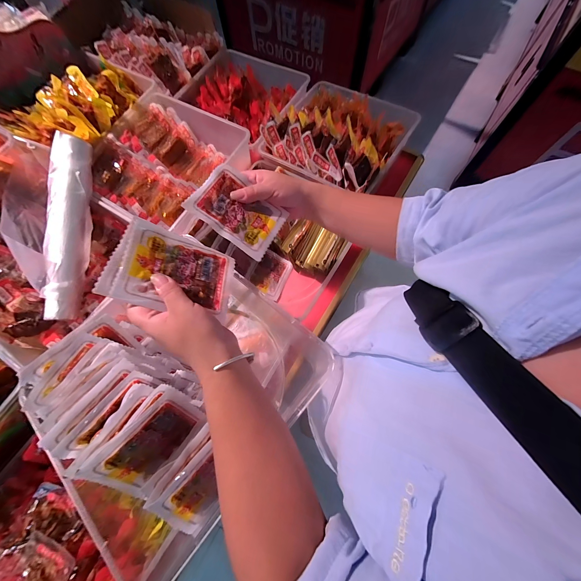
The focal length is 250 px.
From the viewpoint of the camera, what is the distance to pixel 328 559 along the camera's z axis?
179 mm

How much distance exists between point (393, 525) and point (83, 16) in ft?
3.816

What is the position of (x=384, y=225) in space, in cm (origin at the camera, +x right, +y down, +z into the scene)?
(13.4, -9.3, 35.0)

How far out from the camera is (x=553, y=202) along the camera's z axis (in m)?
0.164

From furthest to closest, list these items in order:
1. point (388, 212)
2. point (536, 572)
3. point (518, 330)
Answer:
point (388, 212), point (518, 330), point (536, 572)

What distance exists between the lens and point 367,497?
17.6 centimetres

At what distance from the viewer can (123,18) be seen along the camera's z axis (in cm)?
72.1

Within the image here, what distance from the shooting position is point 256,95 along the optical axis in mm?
748

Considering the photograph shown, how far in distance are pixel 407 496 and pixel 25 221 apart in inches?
27.78

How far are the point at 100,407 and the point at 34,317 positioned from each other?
308 millimetres

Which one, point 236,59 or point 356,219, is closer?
point 356,219

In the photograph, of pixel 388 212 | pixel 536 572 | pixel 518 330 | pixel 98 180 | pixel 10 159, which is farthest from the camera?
pixel 98 180

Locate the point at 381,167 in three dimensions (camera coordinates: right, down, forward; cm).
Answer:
(20.0, -26.8, 53.9)

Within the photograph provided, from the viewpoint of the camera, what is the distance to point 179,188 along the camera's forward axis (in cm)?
53.0

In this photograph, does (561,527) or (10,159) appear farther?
(10,159)

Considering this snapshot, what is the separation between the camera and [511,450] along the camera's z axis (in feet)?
0.450

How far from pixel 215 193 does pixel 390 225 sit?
24.1 cm

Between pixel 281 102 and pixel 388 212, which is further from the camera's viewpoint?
pixel 281 102

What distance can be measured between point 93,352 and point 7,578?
1.221 feet

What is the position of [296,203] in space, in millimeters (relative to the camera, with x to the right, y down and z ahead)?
(9, -120, 343)

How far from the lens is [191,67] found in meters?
0.698

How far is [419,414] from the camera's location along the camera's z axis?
176mm

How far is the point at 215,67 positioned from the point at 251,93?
0.116 m
